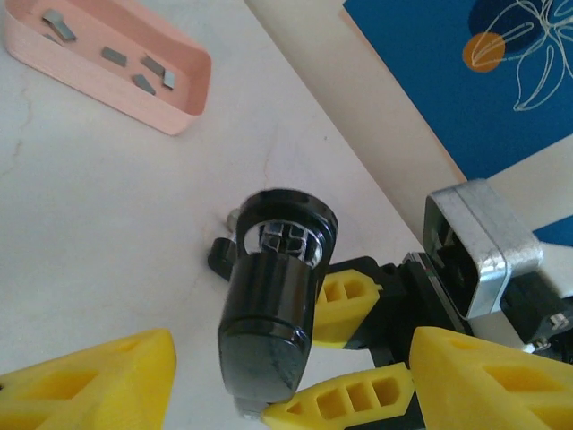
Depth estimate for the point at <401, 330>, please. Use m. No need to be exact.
0.18

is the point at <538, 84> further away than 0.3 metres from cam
yes

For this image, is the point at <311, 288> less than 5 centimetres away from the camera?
no

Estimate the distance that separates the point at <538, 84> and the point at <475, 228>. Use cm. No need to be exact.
58

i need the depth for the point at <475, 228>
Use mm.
124

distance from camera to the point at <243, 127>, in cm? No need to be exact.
48

